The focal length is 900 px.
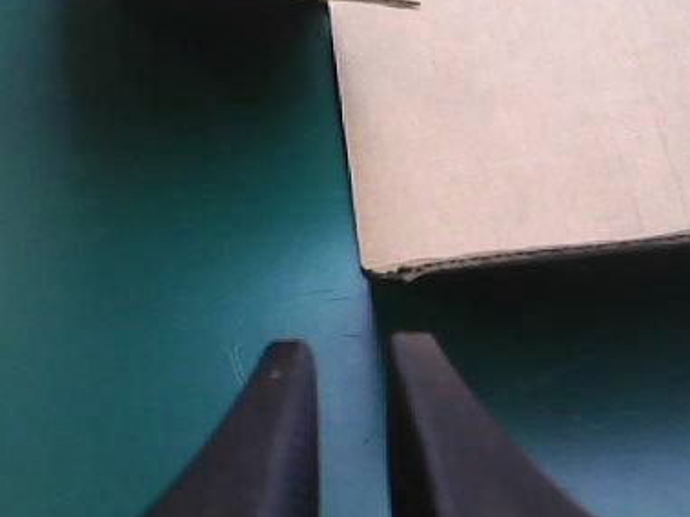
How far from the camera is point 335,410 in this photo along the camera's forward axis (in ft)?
0.826

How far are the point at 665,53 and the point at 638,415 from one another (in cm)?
12.5

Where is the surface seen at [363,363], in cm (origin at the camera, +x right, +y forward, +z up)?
(0.5, 25.7, -2.9)

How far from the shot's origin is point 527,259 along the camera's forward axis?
0.876 feet

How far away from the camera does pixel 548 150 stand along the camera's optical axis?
0.933ft

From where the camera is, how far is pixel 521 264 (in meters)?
0.270

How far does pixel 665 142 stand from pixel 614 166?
19 millimetres

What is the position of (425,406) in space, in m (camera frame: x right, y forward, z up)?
(0.008, 0.097, -0.016)

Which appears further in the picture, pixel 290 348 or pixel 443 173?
pixel 443 173

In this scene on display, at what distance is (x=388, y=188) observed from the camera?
0.915 ft

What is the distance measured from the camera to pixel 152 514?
0.080 metres

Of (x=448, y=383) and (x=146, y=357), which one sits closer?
(x=448, y=383)

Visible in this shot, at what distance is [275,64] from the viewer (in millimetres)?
302

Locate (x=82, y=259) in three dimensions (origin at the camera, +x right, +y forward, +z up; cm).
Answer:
(-7.9, 27.3, 0.0)

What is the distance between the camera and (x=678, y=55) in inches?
11.78

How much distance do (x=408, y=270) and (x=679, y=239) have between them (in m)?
0.081

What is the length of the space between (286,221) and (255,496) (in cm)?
19.8

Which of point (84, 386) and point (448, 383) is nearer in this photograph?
point (448, 383)

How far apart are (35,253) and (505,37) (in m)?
0.169

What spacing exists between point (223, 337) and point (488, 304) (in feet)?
0.253

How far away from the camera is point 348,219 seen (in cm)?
27.6
